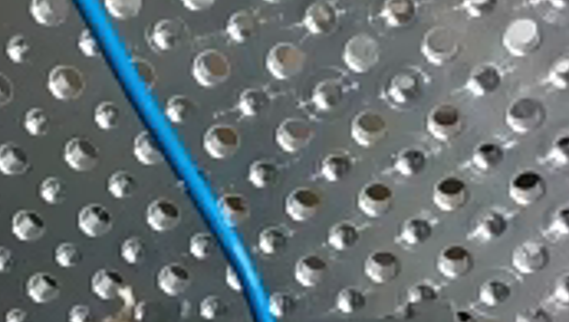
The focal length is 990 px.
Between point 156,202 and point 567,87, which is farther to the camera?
point 156,202

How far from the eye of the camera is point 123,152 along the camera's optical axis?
0.895 feet

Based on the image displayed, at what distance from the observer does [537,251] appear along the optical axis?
0.270 metres

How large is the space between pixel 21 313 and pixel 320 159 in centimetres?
10.4

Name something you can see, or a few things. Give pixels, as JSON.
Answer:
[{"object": "blue cable", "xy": [123, 80]}]

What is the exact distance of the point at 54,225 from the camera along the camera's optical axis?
0.282 m

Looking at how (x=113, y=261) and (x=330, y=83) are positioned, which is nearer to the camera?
(x=330, y=83)

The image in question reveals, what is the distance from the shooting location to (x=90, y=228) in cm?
28.3

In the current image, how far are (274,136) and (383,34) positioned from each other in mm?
39

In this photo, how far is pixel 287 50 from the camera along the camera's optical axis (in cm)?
26.0

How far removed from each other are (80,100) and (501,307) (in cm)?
12.9

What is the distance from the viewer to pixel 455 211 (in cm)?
26.8

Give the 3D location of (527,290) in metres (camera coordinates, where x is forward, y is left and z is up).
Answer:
(0.273, -0.067, -0.036)

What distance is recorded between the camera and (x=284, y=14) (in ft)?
0.841

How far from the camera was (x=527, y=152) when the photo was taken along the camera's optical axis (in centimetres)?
26.0

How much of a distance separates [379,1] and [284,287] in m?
0.085

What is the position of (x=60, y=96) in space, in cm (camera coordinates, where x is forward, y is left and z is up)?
(27.0, 6.1, 1.7)
